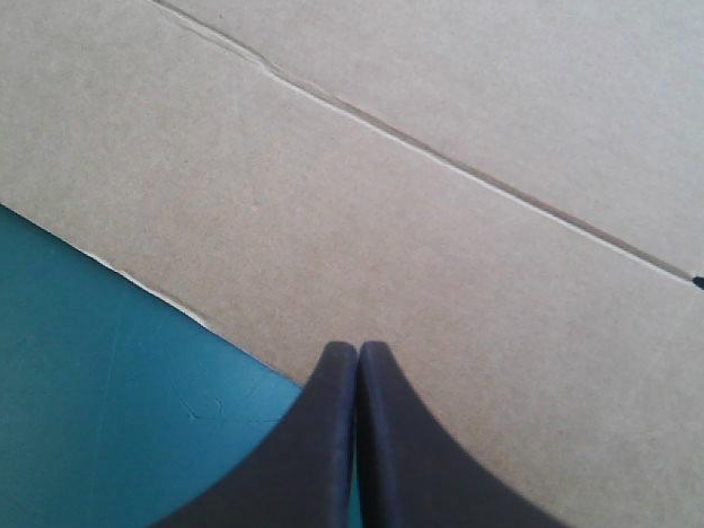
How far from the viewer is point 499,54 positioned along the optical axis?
220 mm

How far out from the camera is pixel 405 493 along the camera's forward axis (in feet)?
0.22

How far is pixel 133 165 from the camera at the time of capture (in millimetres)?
218

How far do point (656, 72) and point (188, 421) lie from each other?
8.72 inches

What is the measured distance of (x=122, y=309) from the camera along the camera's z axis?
21.2cm

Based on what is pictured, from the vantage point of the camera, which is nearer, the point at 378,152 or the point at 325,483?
the point at 325,483

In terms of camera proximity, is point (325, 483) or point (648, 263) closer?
point (325, 483)

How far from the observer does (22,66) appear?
227 millimetres

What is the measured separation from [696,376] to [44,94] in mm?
268

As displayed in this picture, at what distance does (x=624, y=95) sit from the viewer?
215 mm

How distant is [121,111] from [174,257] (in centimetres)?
6.5

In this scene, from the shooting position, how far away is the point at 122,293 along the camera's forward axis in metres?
0.21

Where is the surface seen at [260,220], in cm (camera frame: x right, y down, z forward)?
(-3.5, -1.7, 21.2)

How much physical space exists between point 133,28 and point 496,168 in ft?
0.52

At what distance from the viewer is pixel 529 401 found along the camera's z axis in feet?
0.65

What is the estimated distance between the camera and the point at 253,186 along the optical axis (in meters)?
0.21

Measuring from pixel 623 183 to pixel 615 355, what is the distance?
0.210ft

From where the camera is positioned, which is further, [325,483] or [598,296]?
[598,296]

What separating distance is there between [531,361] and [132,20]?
8.16 inches

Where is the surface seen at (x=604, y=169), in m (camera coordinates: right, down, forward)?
(0.095, -0.036, 0.211)

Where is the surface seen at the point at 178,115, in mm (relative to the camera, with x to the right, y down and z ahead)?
(-69, -59, 221)
